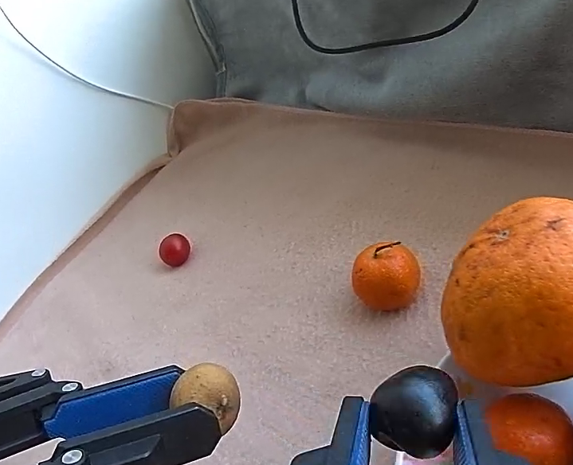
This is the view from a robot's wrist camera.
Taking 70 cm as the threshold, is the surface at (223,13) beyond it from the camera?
No.
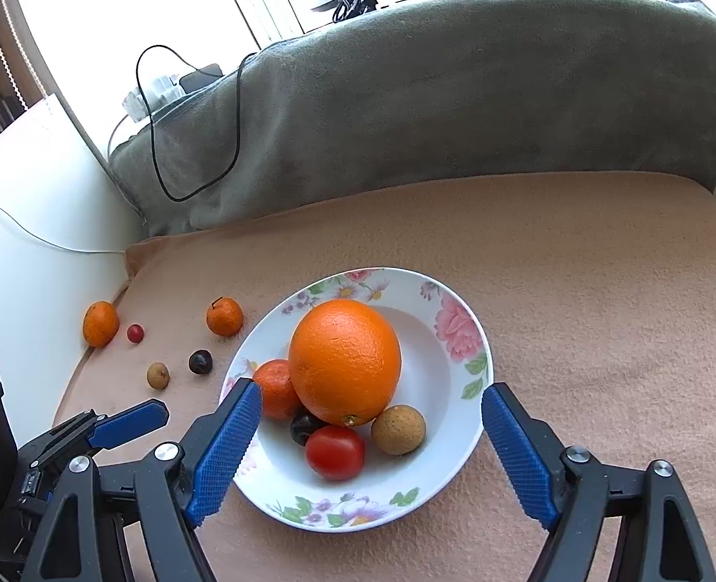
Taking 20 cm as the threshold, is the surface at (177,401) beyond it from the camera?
Yes.
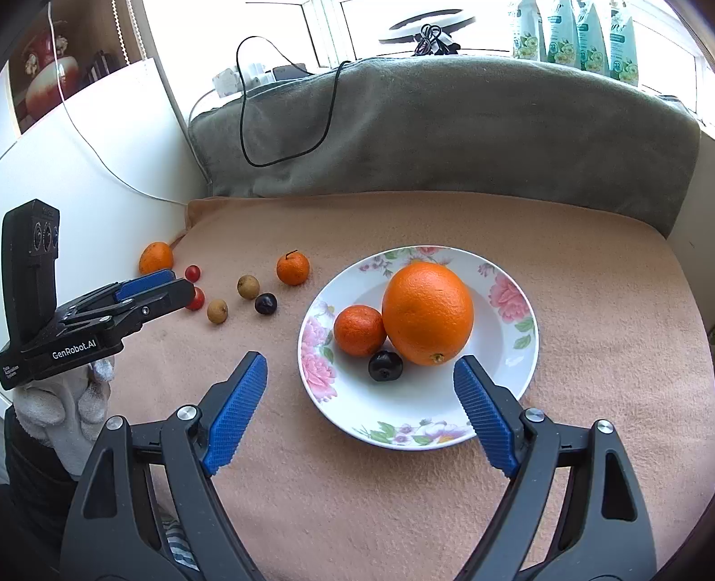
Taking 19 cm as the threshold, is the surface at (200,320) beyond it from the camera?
Yes.
